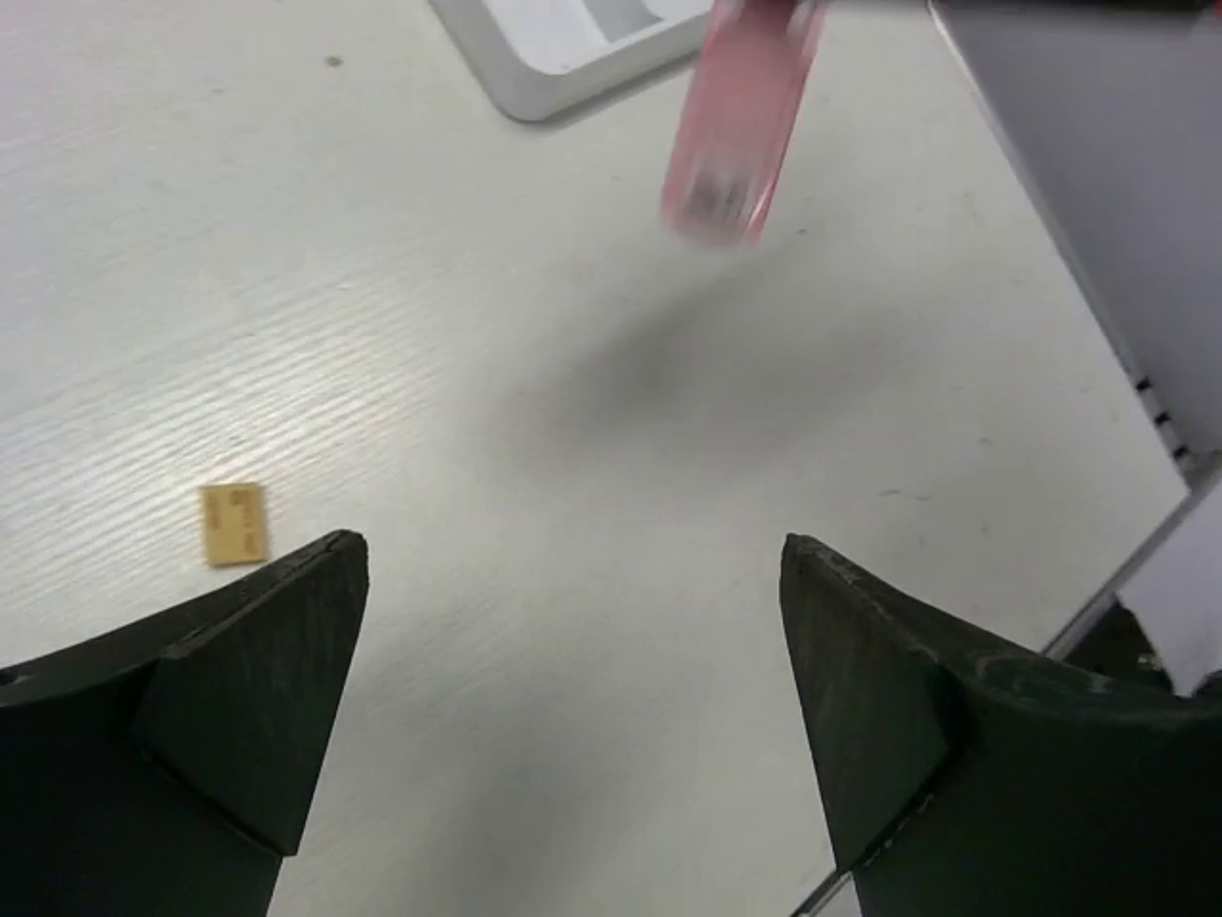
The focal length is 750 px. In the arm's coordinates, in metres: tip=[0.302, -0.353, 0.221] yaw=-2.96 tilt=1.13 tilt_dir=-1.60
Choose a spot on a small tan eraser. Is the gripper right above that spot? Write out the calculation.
Small tan eraser: pixel (235, 526)
Spot straight below the gripper: (407, 587)
Offset right in the image ≈ -0.072 m
Offset up in the image ≈ 0.023 m
Image right, in the arm's axes = (cos(yaw), sin(yaw)) = (cos(-2.96), sin(-2.96)) = (-0.984, -0.181)
Image up, in the arm's axes = (-sin(yaw), cos(yaw)) = (0.181, -0.984)
Move = offset right * image right + offset up * image up = -0.072 * (-0.984, -0.181) + 0.023 * (0.181, -0.984) = (0.075, -0.010) m
Goal = tip + move = (0.302, -0.353) + (0.075, -0.010) = (0.377, -0.363) m
Length of the move = sqrt(0.075^2 + (-0.010)^2) = 0.076 m
Lined up (within 0.02 m)? 0.076 >= 0.02, so no
